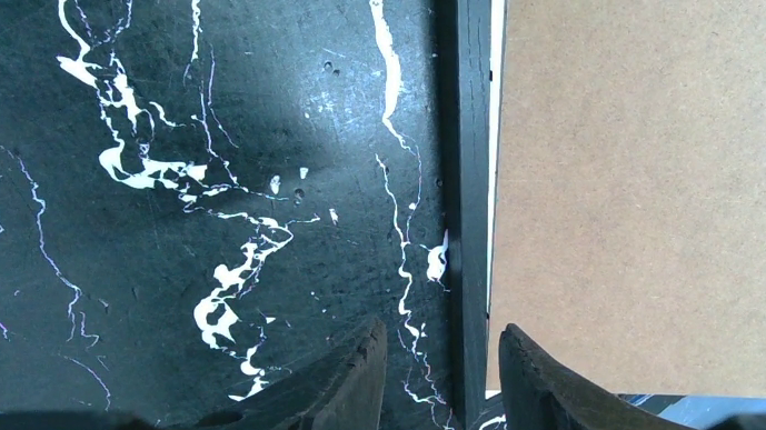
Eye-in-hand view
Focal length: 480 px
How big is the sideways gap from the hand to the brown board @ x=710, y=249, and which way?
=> Right 13.6 centimeters
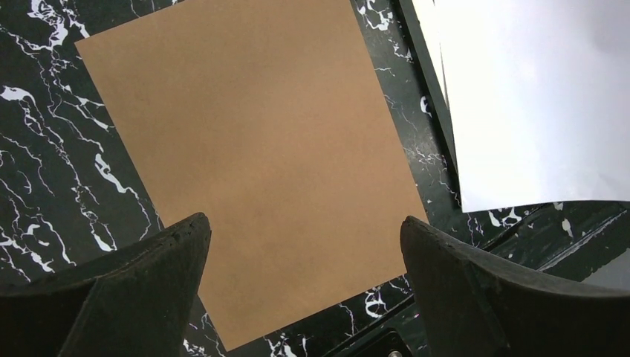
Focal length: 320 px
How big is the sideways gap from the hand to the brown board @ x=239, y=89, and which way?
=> Left 7.8 centimeters
